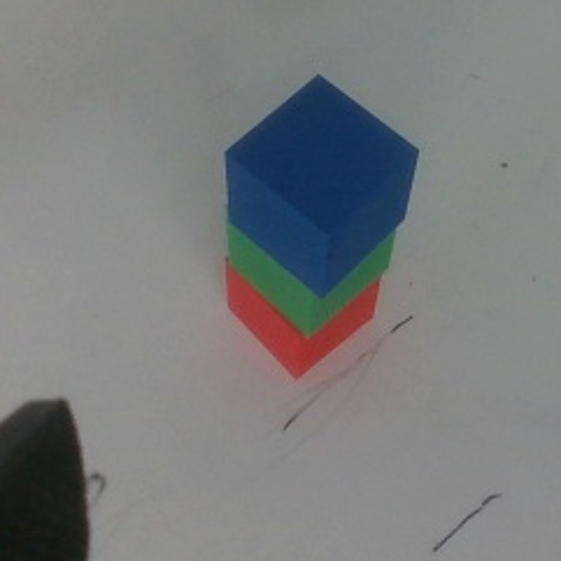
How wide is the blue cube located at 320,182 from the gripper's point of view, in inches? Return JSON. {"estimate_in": 2.7}
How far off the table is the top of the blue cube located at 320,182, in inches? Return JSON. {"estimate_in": 5.4}
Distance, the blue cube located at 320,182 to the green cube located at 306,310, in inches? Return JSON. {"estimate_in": 2.7}
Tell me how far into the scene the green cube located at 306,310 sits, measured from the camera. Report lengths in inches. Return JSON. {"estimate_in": 16.9}
